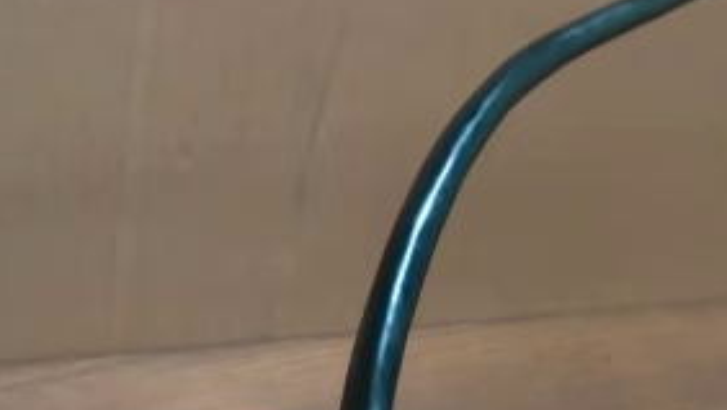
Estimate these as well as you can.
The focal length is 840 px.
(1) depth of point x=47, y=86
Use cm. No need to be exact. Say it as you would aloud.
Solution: fifty-six centimetres
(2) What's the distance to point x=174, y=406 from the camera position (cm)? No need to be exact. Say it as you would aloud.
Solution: seventy-four centimetres
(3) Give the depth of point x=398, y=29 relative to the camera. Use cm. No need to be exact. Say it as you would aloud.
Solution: sixty-one centimetres
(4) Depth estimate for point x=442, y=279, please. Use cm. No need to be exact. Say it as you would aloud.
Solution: eighty-three centimetres
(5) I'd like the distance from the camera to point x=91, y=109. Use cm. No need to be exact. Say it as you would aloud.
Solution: fifty-eight centimetres
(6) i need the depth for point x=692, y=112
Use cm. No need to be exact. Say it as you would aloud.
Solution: seventy-six centimetres
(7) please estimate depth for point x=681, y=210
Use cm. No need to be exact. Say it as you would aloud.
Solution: eighty-seven centimetres
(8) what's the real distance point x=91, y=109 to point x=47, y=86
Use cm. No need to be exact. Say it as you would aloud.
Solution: three centimetres
